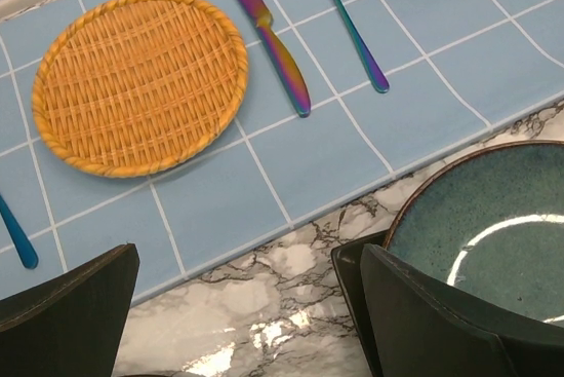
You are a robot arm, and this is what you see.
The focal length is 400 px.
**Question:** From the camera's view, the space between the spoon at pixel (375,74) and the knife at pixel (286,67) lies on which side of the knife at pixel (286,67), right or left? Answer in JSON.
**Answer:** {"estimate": "right"}

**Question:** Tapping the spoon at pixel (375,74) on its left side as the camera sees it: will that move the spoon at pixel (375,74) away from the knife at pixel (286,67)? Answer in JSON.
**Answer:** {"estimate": "yes"}

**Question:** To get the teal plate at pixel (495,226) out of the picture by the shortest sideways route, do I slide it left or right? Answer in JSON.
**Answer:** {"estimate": "right"}

